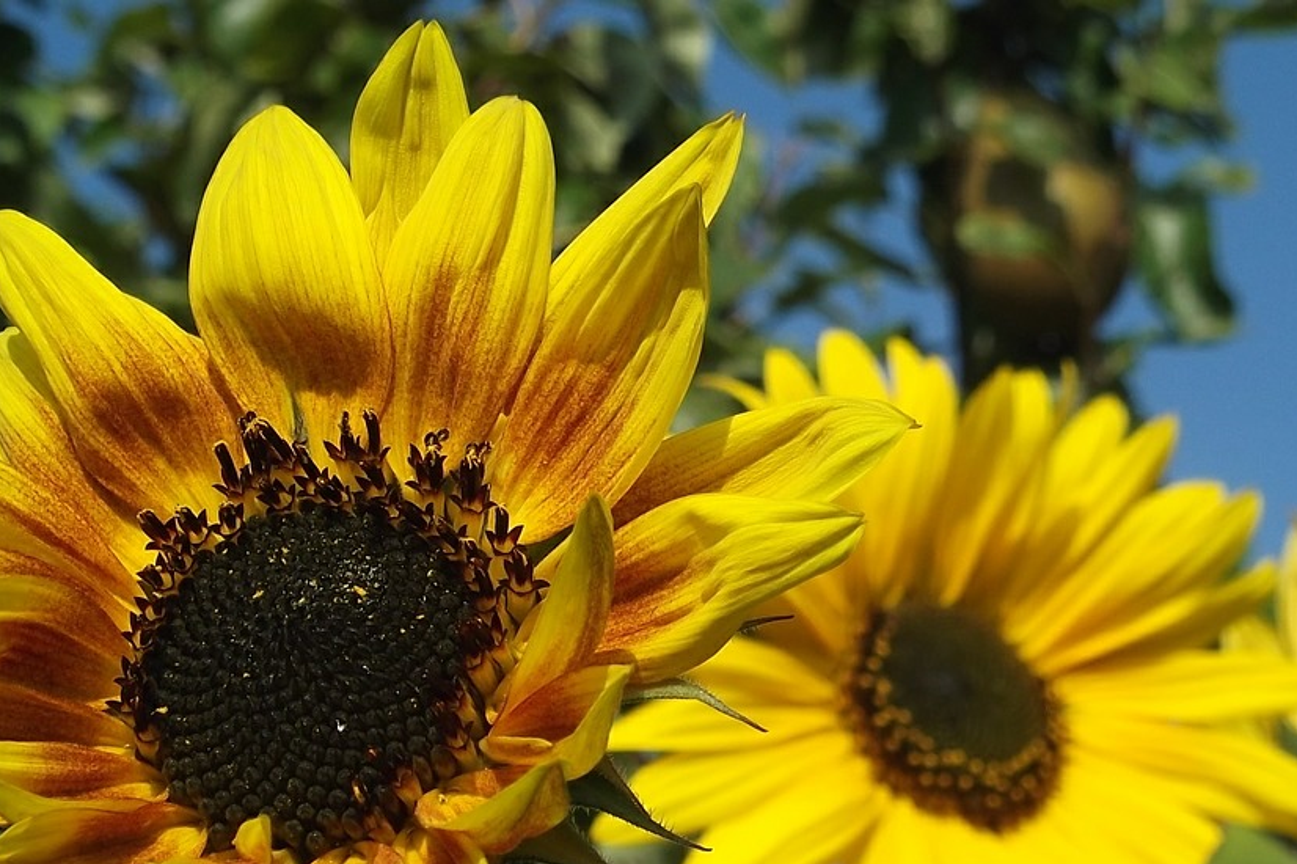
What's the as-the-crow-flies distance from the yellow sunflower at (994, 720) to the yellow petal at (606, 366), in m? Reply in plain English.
~0.289 metres
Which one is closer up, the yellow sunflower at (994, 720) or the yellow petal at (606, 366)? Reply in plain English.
The yellow petal, by the look of it.
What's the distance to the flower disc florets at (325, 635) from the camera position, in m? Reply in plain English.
About 0.376 metres from the camera.
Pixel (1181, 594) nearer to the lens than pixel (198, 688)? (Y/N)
N
